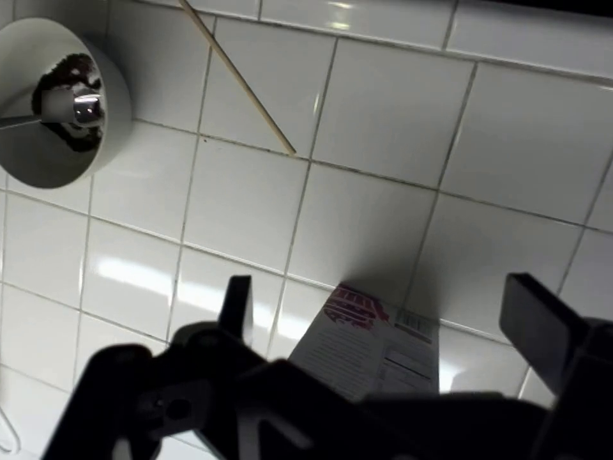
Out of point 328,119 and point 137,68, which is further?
point 137,68

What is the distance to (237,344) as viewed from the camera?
11.4 centimetres

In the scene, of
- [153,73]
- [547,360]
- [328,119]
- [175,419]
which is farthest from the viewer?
[153,73]

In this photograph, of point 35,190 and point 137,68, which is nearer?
point 137,68

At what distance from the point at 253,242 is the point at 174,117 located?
139mm

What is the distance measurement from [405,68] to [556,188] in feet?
0.488

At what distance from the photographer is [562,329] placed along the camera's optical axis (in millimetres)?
129

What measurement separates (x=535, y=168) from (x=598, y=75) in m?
0.075

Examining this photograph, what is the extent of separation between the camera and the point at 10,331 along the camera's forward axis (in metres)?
0.556

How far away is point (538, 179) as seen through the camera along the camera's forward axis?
1.206 feet

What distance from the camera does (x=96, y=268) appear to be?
1.642 feet

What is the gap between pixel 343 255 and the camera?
422 millimetres

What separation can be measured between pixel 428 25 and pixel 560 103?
11.4 centimetres

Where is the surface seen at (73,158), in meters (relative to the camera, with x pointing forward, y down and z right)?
(0.462, -0.071, -0.233)

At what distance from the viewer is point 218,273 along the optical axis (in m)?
0.460

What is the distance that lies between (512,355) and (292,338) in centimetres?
19.4

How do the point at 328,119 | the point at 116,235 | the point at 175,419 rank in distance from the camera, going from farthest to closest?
the point at 116,235 → the point at 328,119 → the point at 175,419

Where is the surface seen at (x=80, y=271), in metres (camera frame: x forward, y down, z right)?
(0.507, 0.046, -0.249)

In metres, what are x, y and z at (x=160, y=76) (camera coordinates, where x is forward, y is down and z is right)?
(0.433, -0.143, -0.136)

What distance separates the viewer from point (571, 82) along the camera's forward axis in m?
0.348

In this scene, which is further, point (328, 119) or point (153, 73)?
point (153, 73)

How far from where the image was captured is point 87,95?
0.437 meters

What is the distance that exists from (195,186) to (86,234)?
0.145 m
